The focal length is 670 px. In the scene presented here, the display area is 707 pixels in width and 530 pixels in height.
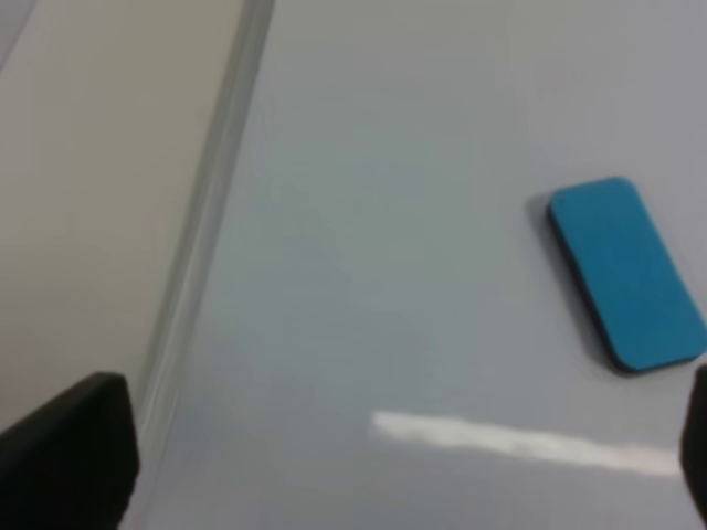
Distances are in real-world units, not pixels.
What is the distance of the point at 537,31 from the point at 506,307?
0.680 feet

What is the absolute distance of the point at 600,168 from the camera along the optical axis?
0.422 m

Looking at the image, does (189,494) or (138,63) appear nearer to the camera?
(189,494)

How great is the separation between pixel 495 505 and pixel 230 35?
14.49 inches

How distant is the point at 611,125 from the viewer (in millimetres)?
434

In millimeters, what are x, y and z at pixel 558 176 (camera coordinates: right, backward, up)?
(129, -422, 53)

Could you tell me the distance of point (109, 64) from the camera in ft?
1.635

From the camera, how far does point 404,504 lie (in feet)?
1.101

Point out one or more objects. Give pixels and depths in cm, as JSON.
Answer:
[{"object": "table", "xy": [99, 166], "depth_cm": 45.9}, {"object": "eraser", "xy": [626, 273], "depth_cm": 37.2}]

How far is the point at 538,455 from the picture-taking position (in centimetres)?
34.6

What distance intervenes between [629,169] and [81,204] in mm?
351

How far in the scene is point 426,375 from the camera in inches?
14.63

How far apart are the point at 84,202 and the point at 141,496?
20.1 centimetres

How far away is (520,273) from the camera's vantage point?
398mm

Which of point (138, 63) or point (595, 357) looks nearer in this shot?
point (595, 357)

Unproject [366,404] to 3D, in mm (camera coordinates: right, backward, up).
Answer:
(8, -365, -78)

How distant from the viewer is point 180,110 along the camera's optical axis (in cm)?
47.2
